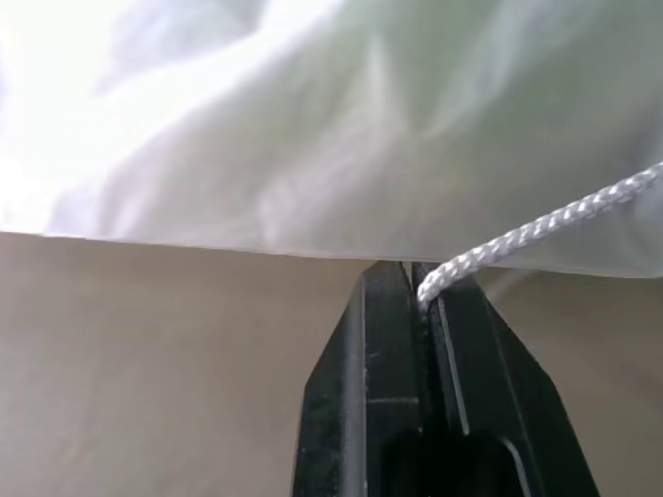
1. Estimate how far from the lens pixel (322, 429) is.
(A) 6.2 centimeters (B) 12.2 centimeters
(A) 6.2 centimeters
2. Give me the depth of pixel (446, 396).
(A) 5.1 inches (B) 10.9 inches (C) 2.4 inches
(C) 2.4 inches
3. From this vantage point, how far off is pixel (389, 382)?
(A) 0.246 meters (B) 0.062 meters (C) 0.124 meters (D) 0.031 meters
(B) 0.062 meters
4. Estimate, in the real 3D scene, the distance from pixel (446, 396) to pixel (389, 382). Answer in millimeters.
7 millimeters
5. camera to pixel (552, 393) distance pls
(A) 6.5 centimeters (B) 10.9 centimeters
(A) 6.5 centimeters
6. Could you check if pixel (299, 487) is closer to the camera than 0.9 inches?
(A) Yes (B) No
(B) No
